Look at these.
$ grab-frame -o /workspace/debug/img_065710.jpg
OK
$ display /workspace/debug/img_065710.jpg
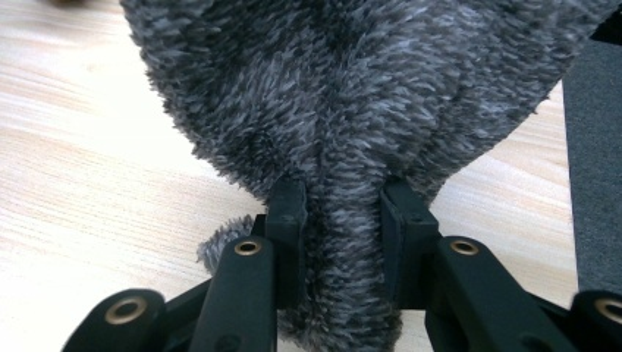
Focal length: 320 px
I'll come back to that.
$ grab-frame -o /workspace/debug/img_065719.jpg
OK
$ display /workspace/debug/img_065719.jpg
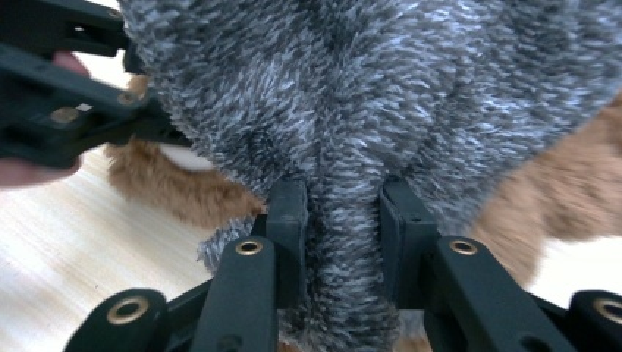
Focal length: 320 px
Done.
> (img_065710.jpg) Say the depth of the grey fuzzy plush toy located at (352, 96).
In camera coordinates, the grey fuzzy plush toy located at (352, 96) has a depth of 0.085 m.
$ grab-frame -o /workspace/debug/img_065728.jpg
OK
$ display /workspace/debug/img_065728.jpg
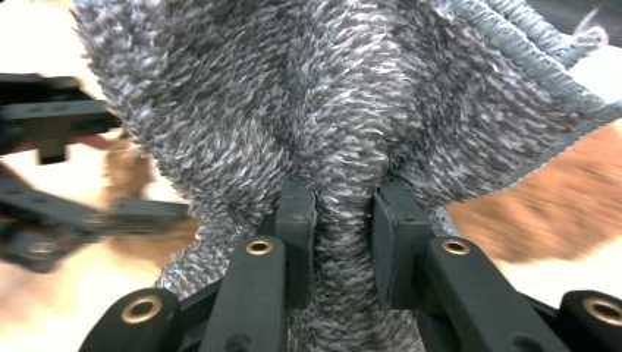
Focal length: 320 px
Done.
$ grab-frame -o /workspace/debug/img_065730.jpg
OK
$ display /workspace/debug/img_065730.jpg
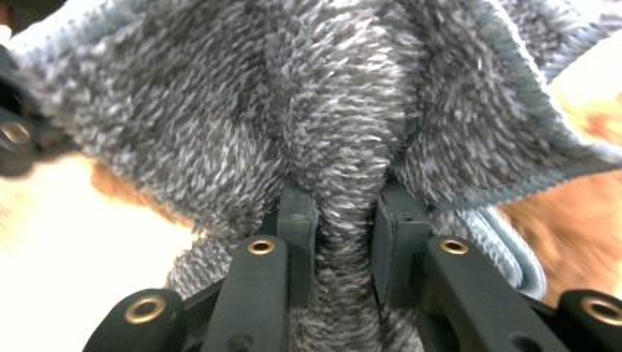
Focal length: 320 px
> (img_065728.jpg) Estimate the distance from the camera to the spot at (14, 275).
The spot at (14, 275) lies at roughly 0.234 m from the camera.
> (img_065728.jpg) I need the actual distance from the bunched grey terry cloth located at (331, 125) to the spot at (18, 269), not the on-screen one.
The vector from the bunched grey terry cloth located at (331, 125) to the spot at (18, 269) has a length of 0.281 m.
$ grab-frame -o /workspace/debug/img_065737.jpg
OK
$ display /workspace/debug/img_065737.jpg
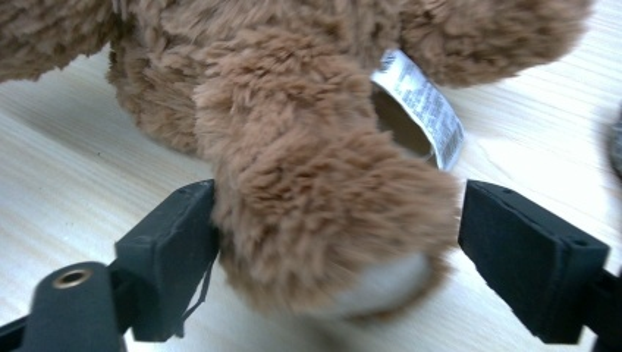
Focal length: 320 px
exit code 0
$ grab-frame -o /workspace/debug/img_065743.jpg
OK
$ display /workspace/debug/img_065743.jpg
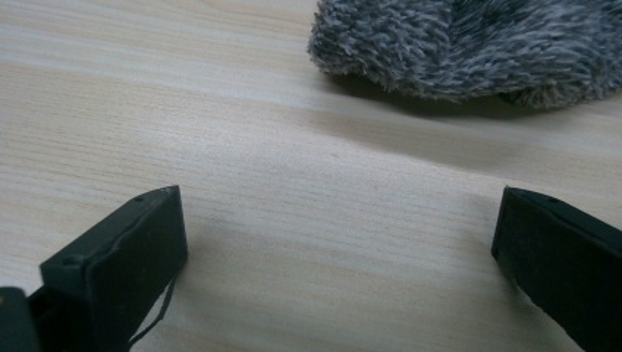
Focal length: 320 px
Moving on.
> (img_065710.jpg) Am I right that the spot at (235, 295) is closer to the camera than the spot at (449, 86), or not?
yep
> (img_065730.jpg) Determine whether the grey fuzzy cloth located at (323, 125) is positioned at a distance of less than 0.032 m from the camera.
nope
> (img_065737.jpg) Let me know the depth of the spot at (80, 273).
Seen from the camera, the spot at (80, 273) lies at a depth of 0.059 m.
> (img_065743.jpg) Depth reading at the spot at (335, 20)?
The image puts the spot at (335, 20) at a depth of 0.102 m.
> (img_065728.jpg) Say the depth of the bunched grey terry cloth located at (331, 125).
The z-distance from the camera to the bunched grey terry cloth located at (331, 125) is 0.087 m.
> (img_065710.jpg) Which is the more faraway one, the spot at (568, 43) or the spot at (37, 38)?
Of the spot at (568, 43) and the spot at (37, 38), the more distant from the viewpoint is the spot at (37, 38).
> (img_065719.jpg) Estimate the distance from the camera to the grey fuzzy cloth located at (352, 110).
The z-distance from the camera to the grey fuzzy cloth located at (352, 110) is 0.087 m.
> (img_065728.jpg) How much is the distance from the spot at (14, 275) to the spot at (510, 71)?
The estimated distance from the spot at (510, 71) to the spot at (14, 275) is 0.324 m.
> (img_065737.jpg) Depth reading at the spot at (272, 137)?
The distance between the lens and the spot at (272, 137) is 0.086 m.
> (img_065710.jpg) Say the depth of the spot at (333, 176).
The spot at (333, 176) lies at roughly 0.090 m from the camera.
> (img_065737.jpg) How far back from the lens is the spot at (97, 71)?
The distance between the lens and the spot at (97, 71) is 0.195 m.
